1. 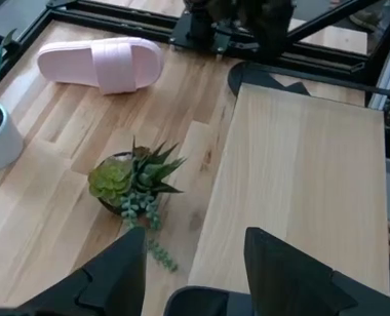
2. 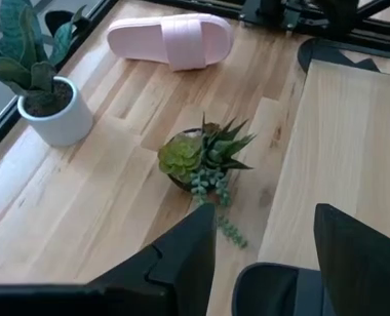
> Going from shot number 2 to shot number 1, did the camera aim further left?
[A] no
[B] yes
A
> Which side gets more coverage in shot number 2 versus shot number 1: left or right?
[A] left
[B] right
A
